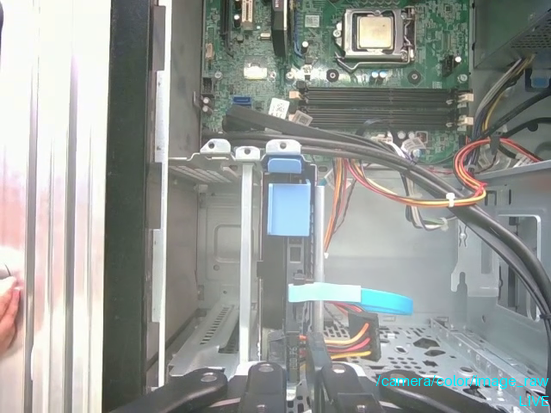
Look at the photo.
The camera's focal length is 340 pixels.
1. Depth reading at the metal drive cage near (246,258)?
6.9in
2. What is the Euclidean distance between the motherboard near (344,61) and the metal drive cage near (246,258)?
8.9in
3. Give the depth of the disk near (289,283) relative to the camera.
6.9in
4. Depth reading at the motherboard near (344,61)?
12.2in
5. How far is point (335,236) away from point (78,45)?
12.4in
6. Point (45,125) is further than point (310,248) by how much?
6.1in
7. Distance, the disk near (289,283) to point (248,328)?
1.2in
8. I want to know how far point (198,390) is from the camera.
3.8in
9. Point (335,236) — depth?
12.7in
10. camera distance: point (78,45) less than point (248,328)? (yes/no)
no
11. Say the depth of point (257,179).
7.2in
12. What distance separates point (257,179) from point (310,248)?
1.8in
